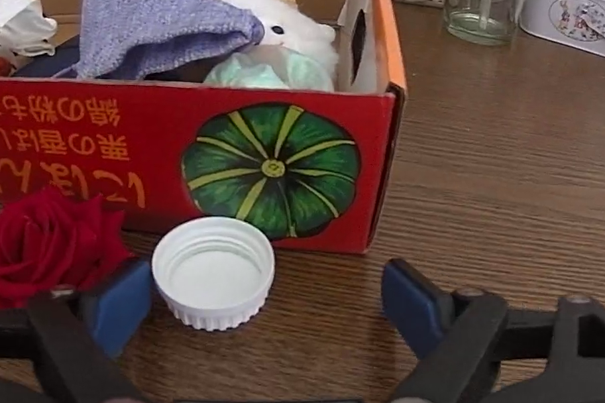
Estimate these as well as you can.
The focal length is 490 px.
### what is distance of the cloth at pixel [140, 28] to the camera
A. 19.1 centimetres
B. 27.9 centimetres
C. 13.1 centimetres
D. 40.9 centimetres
A

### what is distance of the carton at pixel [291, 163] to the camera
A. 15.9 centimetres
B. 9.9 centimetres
A

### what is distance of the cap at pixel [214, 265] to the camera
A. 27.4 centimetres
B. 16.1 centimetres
B

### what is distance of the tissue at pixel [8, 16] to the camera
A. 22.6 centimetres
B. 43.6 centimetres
A

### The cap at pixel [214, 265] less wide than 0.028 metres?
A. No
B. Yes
A

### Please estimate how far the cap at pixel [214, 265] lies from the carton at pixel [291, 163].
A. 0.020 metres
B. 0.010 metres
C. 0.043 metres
C

